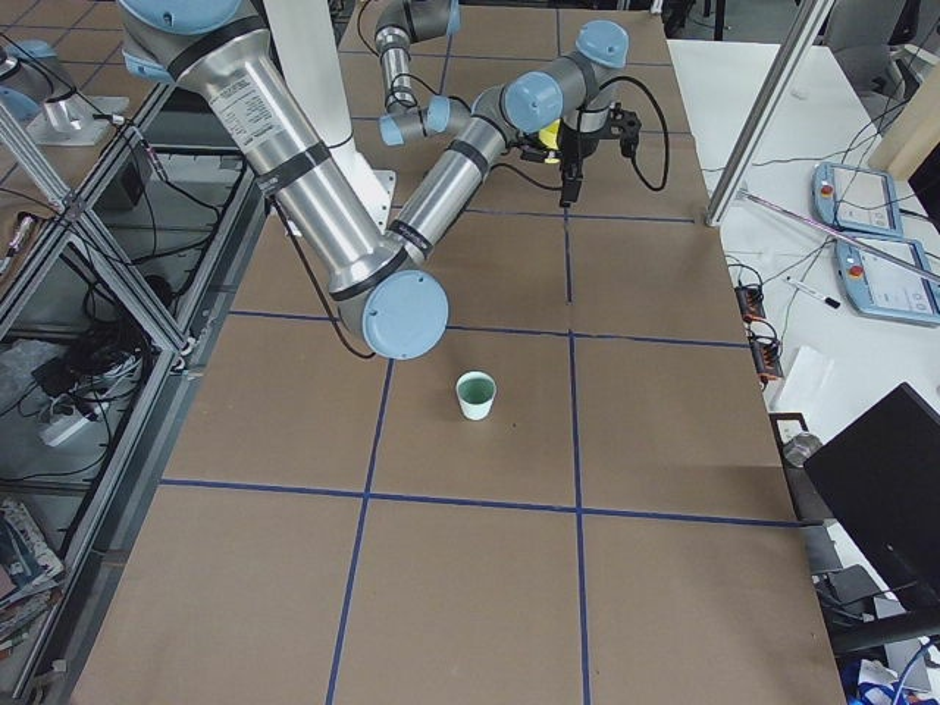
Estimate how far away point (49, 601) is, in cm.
155.4
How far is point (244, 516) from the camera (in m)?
1.00
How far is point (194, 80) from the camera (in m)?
0.57
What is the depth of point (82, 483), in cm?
178.5
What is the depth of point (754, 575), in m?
0.94
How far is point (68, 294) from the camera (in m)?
2.24
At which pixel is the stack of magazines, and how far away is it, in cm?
(31, 570), 152.2 cm
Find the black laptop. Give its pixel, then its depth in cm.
(881, 472), 82.3 cm
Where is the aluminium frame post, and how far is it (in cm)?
(807, 25), 101.6 cm
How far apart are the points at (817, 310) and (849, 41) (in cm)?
174.4
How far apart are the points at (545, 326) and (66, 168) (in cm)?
150.6
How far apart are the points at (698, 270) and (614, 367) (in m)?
0.38
